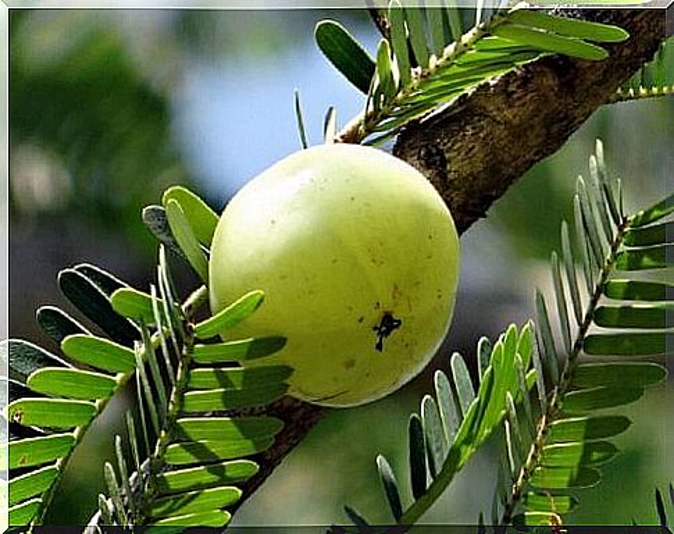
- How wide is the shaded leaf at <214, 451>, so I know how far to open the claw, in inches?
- Best guess: 0.1 in.
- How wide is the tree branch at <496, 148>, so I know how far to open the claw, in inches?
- Best guess: 0.5 in.
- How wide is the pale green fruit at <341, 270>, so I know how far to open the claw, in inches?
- Best guess: 1.1 in.
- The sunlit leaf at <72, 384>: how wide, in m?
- It measures about 0.003 m.
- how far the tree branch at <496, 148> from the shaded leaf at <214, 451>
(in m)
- Around 0.060 m.
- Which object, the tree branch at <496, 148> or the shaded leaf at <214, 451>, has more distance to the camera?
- The tree branch, I'd say.
